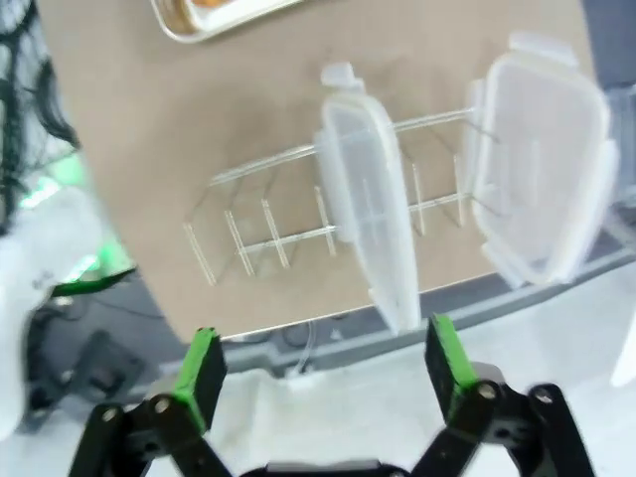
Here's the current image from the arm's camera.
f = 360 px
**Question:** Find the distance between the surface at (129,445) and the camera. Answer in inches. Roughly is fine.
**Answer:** approx. 3 in

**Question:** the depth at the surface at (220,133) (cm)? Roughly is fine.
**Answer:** approx. 35 cm

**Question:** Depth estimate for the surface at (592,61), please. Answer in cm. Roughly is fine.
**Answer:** approx. 29 cm

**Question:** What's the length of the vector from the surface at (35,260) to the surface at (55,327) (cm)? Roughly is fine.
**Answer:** approx. 178 cm

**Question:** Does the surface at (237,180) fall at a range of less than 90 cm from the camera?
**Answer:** yes

